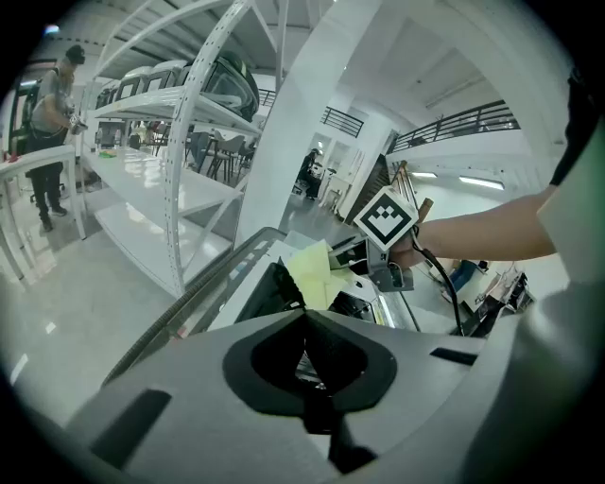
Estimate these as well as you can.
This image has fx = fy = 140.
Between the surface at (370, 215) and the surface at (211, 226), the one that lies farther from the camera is the surface at (211, 226).
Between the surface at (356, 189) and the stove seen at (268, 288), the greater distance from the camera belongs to the surface at (356, 189).
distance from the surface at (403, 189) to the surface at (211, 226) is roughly 4.43 m
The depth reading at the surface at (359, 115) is 4.35 m.
